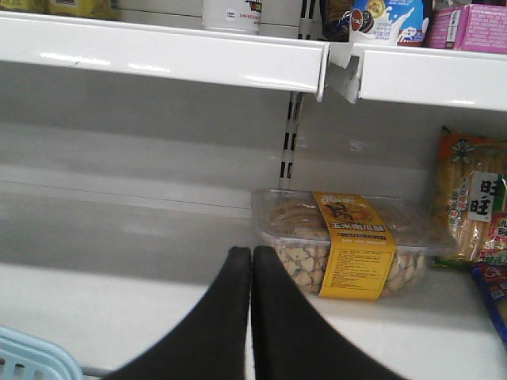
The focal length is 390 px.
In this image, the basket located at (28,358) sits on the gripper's left.
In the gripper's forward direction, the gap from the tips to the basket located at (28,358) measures 141 mm.
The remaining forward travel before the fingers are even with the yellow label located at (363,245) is 277 mm.
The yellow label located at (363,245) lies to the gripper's right.
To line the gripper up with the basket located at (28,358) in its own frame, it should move 175 mm left and 177 mm down.
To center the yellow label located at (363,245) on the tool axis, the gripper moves 127 mm right and 157 mm down.
